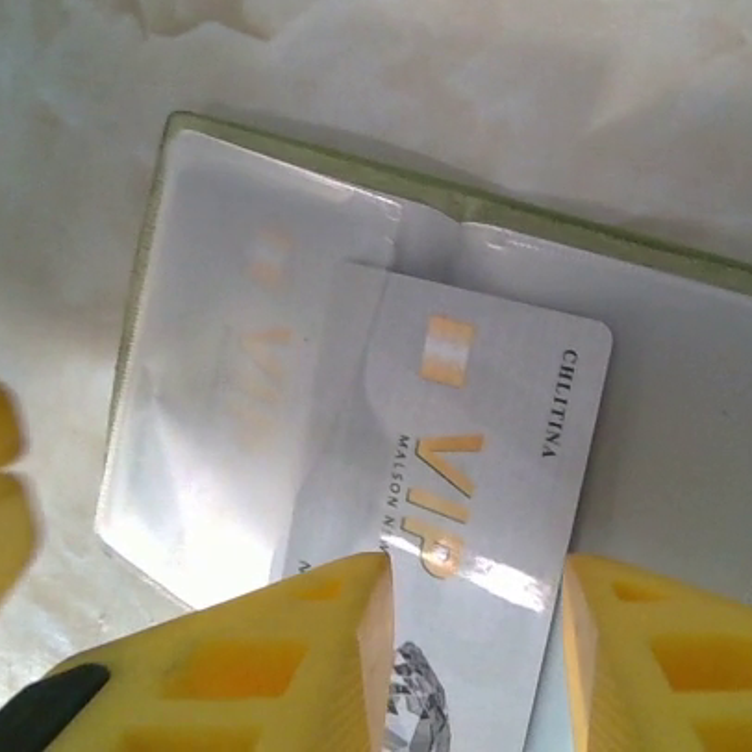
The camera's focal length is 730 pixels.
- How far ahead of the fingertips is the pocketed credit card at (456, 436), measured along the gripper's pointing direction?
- roughly 0.037 meters
